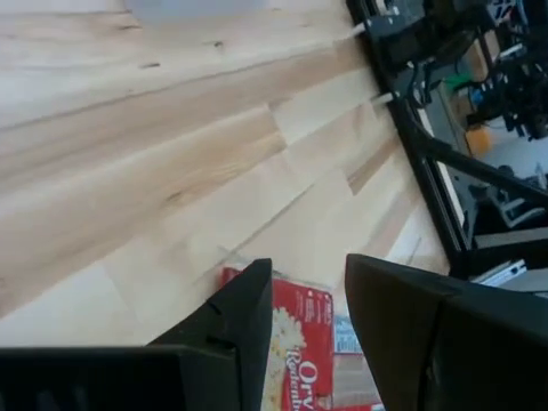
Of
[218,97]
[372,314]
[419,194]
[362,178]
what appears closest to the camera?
[372,314]

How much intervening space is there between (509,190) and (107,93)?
0.557 m

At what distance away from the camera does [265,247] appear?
296 millimetres

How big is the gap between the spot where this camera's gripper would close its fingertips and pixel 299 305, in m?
0.187

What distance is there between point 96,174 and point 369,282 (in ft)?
0.561

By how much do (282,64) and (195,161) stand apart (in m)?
0.172

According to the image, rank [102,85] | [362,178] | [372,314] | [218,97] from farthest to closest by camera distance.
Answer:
1. [362,178]
2. [218,97]
3. [102,85]
4. [372,314]

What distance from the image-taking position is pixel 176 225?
0.773 feet

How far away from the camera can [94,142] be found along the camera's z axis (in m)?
0.206

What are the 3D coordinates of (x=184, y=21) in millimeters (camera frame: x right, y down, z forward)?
(-68, -140, 281)

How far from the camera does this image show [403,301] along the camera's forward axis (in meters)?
0.073

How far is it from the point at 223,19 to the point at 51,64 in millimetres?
165

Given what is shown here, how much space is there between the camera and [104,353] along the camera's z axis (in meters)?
0.036

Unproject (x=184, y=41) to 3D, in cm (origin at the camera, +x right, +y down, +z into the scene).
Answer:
(-6.7, -12.2, 27.6)

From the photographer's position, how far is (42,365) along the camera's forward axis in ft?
0.117

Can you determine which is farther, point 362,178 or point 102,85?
point 362,178

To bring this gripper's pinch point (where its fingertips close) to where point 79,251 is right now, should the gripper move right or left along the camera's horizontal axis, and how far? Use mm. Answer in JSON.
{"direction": "left", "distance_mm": 109}

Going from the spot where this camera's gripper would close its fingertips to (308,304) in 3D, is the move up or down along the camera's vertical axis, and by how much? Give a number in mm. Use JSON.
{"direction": "down", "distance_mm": 58}

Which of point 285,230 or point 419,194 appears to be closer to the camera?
point 285,230

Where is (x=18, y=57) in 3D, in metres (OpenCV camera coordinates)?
(-0.128, -0.074, 0.184)

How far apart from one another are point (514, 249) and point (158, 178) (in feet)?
1.934

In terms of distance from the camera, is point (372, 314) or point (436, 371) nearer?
point (436, 371)

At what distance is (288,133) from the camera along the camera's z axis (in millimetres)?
355

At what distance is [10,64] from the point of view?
18.1 cm

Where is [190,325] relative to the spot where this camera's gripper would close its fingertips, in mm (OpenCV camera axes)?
(-25, 1, -43)

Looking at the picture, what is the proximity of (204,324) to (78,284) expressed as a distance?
14.5 centimetres

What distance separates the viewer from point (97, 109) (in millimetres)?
211
